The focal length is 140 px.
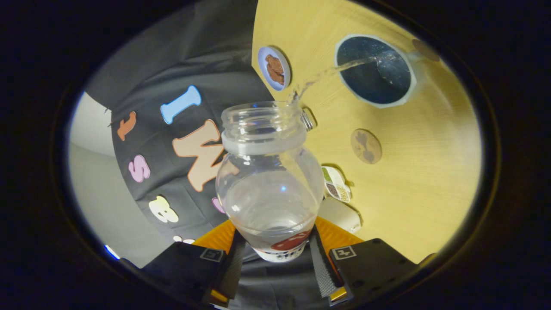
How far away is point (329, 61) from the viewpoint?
0.635ft

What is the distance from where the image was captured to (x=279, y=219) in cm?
7.3

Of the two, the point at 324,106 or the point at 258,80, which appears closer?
the point at 324,106

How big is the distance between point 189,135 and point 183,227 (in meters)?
0.683

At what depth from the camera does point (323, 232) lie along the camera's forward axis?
3.84 inches

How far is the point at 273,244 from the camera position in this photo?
0.273ft

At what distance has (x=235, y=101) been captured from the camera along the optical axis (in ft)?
2.226

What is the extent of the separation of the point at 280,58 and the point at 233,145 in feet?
1.204

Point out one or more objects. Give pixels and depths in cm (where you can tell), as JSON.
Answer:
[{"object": "bottle", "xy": [269, 181], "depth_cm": 7.1}, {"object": "cup", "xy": [373, 71]}, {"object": "table", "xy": [430, 172]}]

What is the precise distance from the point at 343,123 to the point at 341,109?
0.132 ft

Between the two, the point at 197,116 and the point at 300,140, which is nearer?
the point at 300,140

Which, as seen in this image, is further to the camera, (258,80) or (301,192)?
(258,80)

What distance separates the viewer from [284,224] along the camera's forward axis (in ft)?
0.244

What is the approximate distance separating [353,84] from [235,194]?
157 millimetres

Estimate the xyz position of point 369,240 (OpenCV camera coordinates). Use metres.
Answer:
(0.061, 0.063, 0.066)

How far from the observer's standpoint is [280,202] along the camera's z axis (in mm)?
72

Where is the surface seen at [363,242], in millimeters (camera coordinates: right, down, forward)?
(56, 63, 66)

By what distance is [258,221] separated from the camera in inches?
2.87
